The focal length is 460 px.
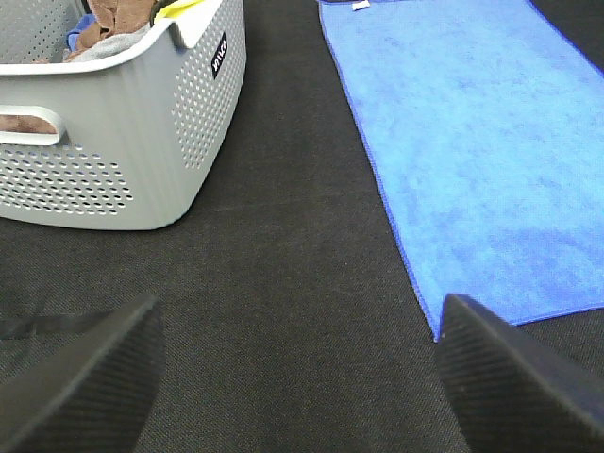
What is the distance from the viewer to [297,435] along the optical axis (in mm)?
330

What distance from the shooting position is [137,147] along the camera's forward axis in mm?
365

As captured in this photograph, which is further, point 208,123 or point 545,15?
point 545,15

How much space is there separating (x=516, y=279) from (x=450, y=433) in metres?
0.15

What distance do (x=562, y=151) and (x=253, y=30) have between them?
445 mm

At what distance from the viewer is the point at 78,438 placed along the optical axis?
3.05 inches

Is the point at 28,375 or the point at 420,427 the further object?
the point at 420,427

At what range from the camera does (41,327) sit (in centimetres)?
38.6

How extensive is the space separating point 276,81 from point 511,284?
14.69 inches

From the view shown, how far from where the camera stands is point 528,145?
0.53 m

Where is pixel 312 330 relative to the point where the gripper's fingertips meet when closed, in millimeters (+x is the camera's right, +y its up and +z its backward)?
(10, -71, -261)

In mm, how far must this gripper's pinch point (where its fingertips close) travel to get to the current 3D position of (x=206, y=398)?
262

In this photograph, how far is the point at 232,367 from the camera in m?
0.36

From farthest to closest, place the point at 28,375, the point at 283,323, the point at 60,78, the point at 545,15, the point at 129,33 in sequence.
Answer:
the point at 545,15, the point at 129,33, the point at 283,323, the point at 60,78, the point at 28,375

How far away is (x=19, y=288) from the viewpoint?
410mm

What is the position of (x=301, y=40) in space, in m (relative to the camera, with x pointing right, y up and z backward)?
(0.002, 0.239, -0.674)

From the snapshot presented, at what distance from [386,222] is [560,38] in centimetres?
43.7

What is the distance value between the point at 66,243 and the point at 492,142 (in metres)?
0.46

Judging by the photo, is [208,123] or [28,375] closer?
[28,375]

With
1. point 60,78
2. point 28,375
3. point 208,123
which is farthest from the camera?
point 208,123

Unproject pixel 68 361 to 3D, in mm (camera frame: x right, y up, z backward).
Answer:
(-42, -28, -84)

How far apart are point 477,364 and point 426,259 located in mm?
339

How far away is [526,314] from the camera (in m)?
0.39

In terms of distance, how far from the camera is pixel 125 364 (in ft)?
0.32

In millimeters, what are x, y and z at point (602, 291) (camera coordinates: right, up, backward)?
(261, -74, -406)

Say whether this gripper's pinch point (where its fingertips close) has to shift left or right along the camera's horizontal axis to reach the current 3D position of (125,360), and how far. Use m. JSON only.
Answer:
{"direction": "left", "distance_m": 0.036}

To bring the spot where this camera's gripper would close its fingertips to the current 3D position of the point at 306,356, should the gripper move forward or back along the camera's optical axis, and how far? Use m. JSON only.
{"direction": "forward", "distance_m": 0.247}
